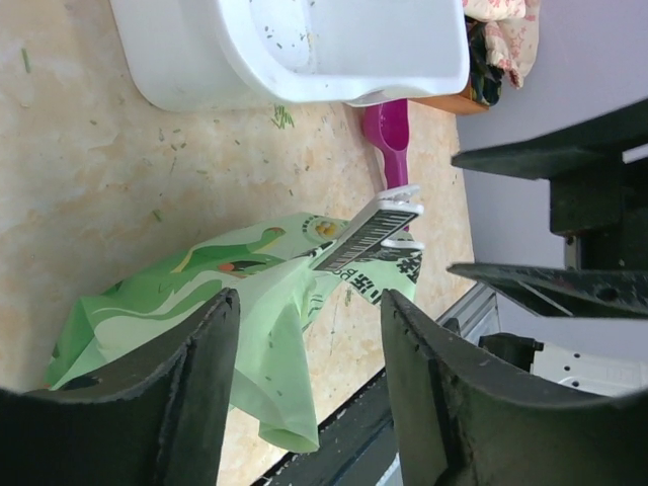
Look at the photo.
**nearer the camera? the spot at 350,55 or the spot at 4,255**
the spot at 4,255

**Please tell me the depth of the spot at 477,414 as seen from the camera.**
6.6 cm

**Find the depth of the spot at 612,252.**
25.0 cm

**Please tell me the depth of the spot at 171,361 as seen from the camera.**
8.3 cm

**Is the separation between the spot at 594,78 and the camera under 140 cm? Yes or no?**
yes

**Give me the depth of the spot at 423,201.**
67.8 cm

